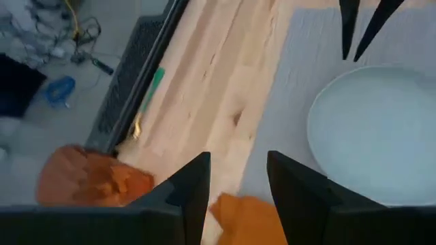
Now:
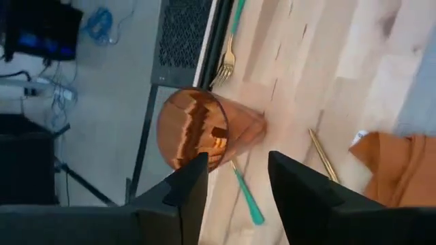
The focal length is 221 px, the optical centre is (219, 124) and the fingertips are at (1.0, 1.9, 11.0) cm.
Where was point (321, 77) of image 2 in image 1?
[195, 151]
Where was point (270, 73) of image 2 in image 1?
[162, 145]
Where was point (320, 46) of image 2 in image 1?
[196, 128]
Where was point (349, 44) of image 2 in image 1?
[213, 129]
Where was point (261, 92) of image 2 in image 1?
[154, 160]
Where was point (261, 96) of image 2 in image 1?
[153, 164]
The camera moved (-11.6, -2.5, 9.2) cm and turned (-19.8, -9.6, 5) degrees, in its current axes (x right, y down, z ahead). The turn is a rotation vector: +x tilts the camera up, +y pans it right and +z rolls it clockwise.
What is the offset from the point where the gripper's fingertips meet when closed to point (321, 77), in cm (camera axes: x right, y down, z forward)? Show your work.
In image 1: (195, 151)
Lens distortion: small
With the camera's turn undone = (195, 151) rotated by (19.8, 9.6, -5) degrees = (231, 74)
Shift in x = 231 − 321 = -90 px
Pixels from centre = 231 − 219 = 12 px
Depth = (focal length × move right − pixels from centre × move ahead) / shift = (221 × (-11.6) − 12 × 9.2) / (-90) = (-2563.6 − 110.4) / (-90) = -2674 / (-90) = 29.7 cm
Right of the camera = (x − centre x) × depth / focal length = (321 − 219) × 29.7 / 221 = 13.7 cm
Down from the camera = (y − centre y) × depth / focal length = (77 − 124) × 29.7 / 221 = -6.3 cm
Offset = (right, down, depth) − fingertips = (13.7, -6.3, 29.7) − (1.0, 1.9, 11.0) = (12.7, -8.2, 18.7) cm
Would the fingertips close on that exact spot? no
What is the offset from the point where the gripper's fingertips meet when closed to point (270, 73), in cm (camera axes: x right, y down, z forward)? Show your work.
In image 1: (162, 145)
Lens distortion: small
With the camera's turn undone = (162, 145) rotated by (19.8, 9.6, -5) degrees = (198, 71)
Shift in x = 198 − 270 = -72 px
Pixels from centre = 198 − 219 = -21 px
Depth = (focal length × move right − pixels from centre × move ahead) / shift = (221 × (-11.6) − (-21) × 9.2) / (-72) = (-2563.6 − (-193.2)) / (-72) = -2370.4 / (-72) = 32.9 cm
Right of the camera = (x − centre x) × depth / focal length = (270 − 219) × 32.9 / 221 = 7.6 cm
Down from the camera = (y − centre y) × depth / focal length = (73 − 124) × 32.9 / 221 = -7.6 cm
Offset = (right, down, depth) − fingertips = (7.6, -7.6, 32.9) − (1.0, 1.9, 11.0) = (6.6, -9.5, 21.9) cm
Would the fingertips close on that exact spot? no
